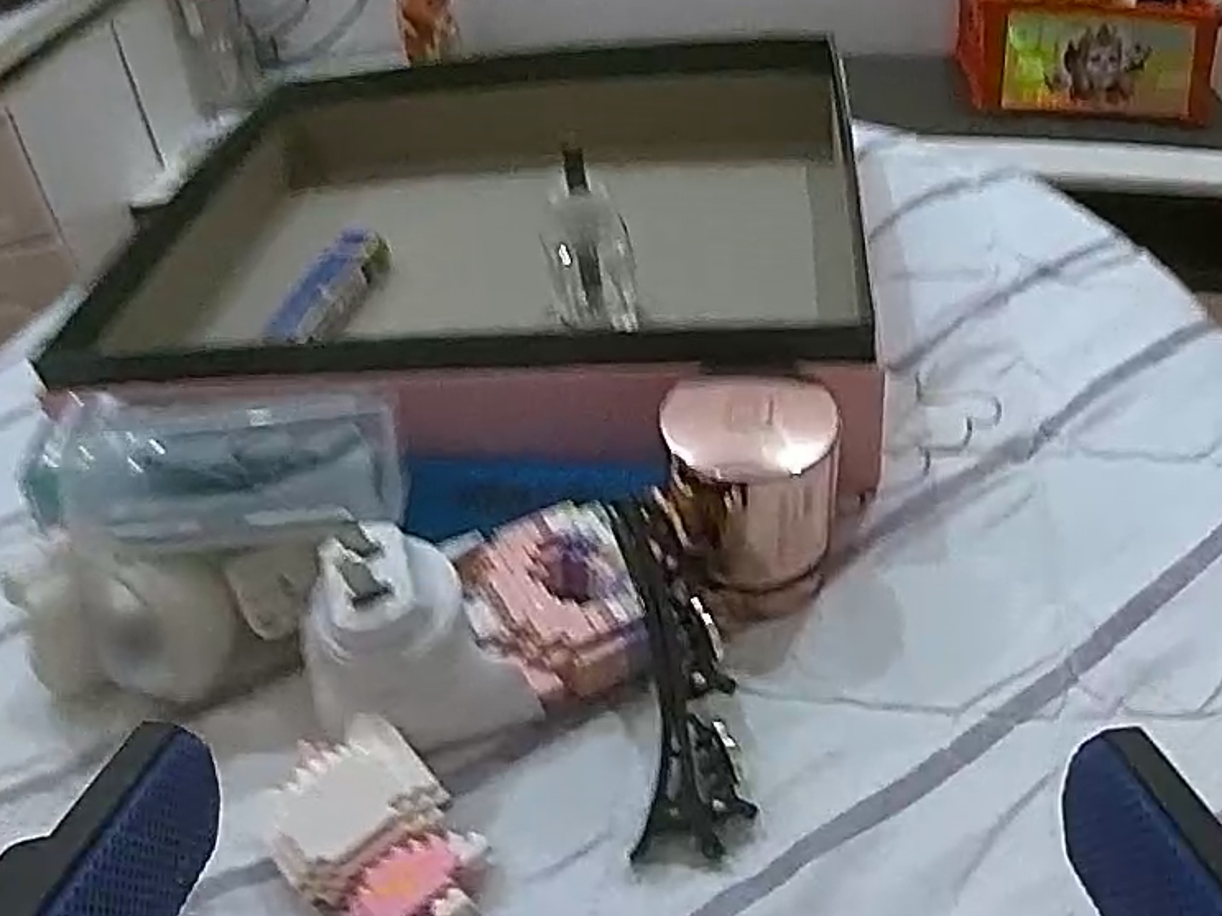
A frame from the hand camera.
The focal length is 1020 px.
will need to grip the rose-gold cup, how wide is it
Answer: roughly 39 mm
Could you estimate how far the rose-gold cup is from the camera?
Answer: roughly 247 mm
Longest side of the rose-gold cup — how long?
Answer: roughly 63 mm
